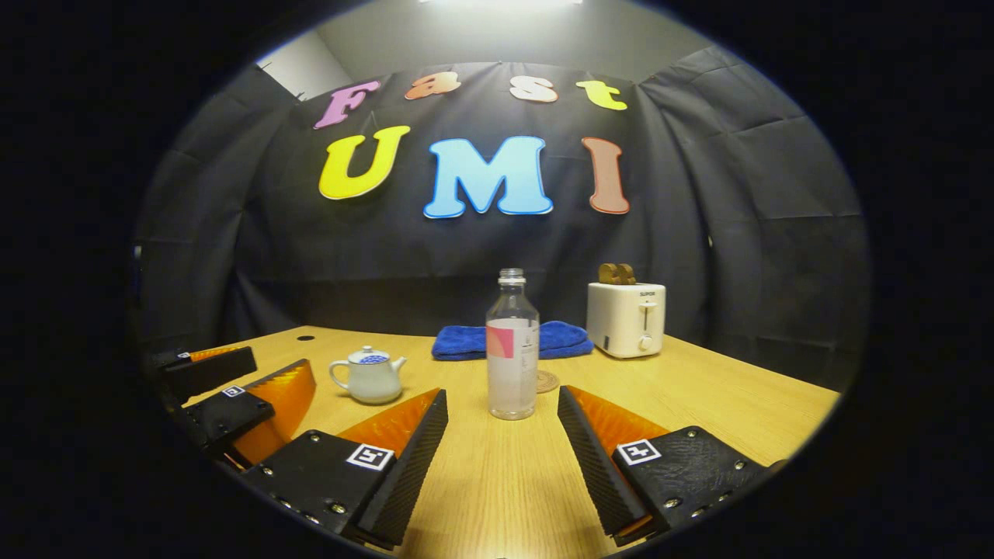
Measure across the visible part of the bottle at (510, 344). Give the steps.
Real size ≈ 5.6 cm
Edges: (486, 344), (538, 344)
Size in pixels = 538 - 486 = 52 px
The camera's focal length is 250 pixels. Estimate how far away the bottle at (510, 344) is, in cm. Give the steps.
Depth = focal length * real size / size in pixels = 250 * 5.6 / 52 = 26.9 cm
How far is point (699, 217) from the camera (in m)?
0.673
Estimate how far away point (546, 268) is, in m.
0.681
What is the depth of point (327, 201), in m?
0.629
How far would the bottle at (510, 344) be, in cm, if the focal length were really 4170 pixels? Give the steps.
Depth = focal length * real size / size in pixels = 4170 * 5.6 / 52 = 449.1 cm
